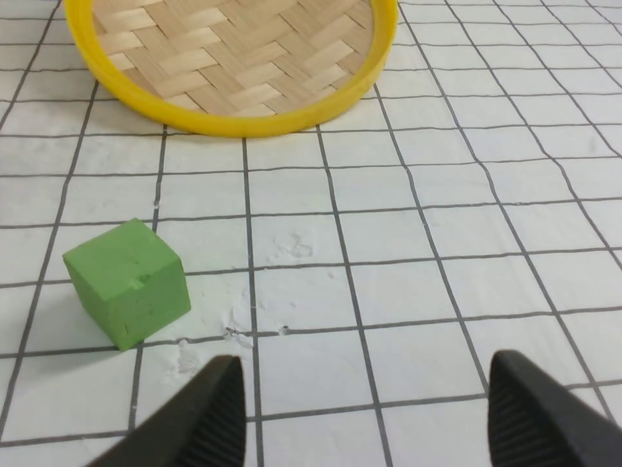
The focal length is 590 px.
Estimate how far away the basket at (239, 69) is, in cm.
36.6
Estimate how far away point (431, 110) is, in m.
0.401
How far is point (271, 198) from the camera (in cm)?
32.5
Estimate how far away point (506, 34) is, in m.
0.495
